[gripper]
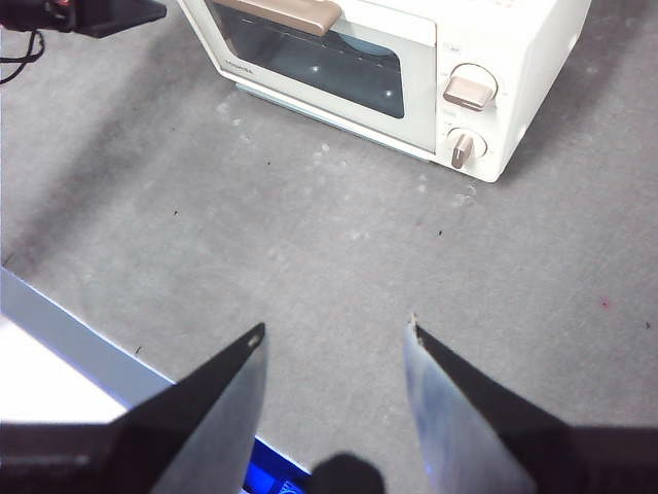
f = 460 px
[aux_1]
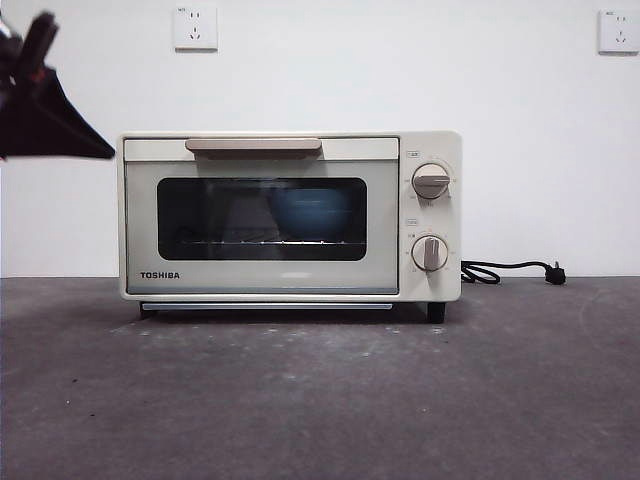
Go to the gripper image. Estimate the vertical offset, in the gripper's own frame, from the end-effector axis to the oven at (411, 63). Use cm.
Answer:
up by 7.4 centimetres
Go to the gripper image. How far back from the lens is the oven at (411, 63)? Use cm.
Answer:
approximately 37.5 centimetres
